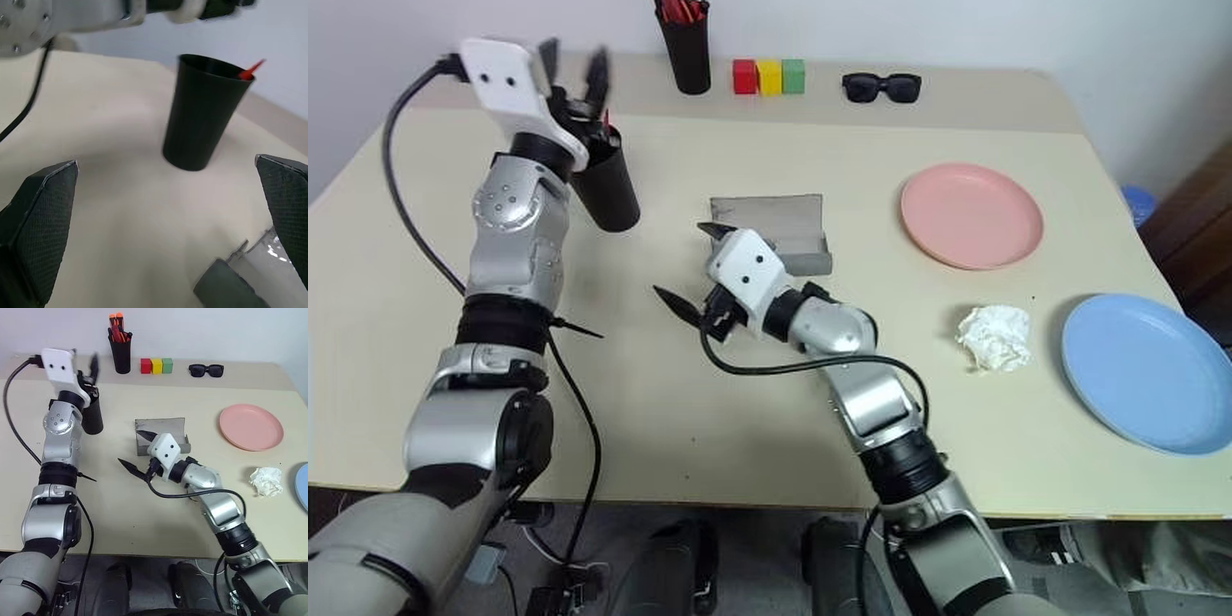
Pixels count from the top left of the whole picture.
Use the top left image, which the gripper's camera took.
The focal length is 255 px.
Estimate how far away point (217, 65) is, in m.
0.292
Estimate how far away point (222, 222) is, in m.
0.226
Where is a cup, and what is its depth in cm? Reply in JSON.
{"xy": [201, 115], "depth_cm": 25.2}
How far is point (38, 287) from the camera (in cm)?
6.5
